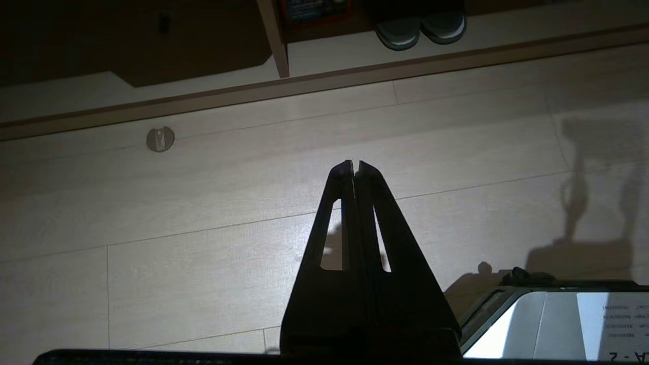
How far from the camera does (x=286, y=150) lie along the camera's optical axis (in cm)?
67.6

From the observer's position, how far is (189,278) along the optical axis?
0.634 meters

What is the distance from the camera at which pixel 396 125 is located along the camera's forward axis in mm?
682

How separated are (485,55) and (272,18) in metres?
0.434

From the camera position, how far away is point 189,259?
641 mm

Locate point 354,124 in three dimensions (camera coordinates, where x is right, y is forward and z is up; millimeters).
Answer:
(60, 683, 129)

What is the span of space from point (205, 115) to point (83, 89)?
224mm

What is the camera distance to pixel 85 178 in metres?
0.674

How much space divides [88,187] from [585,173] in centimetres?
100.7

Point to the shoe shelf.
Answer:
(329, 50)

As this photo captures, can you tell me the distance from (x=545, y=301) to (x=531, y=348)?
5.6 centimetres

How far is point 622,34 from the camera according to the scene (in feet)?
2.150

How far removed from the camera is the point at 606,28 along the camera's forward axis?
0.631m

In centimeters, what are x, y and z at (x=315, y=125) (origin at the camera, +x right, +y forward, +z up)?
(-2.0, 68.4, 12.7)

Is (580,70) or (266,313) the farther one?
(580,70)

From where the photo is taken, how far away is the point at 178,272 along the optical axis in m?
0.637

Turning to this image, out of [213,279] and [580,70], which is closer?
[213,279]
